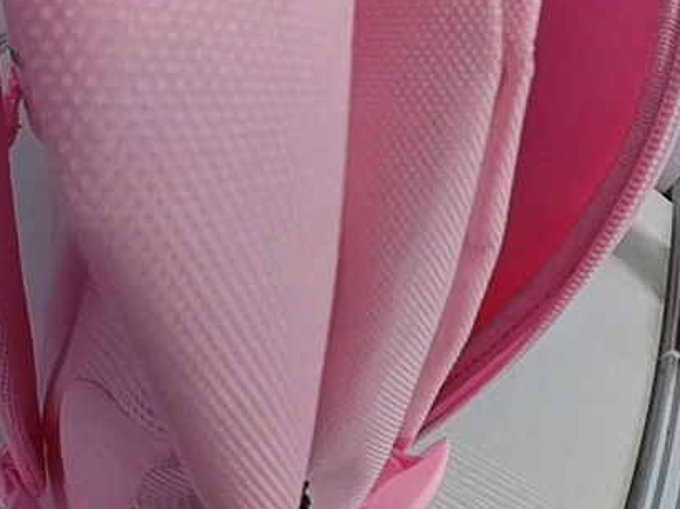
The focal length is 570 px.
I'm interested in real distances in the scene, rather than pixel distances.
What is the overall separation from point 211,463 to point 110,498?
83 millimetres

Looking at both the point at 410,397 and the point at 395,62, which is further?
the point at 410,397

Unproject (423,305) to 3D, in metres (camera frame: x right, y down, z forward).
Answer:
(0.012, 0.008, 0.083)

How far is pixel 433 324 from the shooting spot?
88 millimetres

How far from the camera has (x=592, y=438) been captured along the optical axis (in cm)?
42.8

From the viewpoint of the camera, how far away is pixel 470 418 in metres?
0.41

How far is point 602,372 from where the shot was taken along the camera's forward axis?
470mm

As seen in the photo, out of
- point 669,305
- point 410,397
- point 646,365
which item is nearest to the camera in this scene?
point 410,397

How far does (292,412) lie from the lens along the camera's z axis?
0.219ft

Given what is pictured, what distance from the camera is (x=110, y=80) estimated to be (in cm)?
4.5

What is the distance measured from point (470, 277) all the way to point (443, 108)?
0.097 feet

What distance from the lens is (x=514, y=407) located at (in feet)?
1.39

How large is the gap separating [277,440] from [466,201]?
41 mm

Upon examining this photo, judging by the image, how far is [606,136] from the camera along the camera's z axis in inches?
3.64

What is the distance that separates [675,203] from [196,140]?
762 mm

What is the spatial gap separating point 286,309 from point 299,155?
0.056ft

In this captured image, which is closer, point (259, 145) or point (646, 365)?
point (259, 145)

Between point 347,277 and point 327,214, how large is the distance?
0.051 feet

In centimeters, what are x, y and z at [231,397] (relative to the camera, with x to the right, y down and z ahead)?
(-1.2, 1.6, 6.0)

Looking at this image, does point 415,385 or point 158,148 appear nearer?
point 158,148

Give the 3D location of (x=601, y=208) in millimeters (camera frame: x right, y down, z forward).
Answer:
(45, -7, 91)

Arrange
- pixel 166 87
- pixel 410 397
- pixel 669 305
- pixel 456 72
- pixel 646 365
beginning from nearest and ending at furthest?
pixel 166 87, pixel 456 72, pixel 410 397, pixel 646 365, pixel 669 305

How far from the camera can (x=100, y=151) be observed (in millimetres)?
47
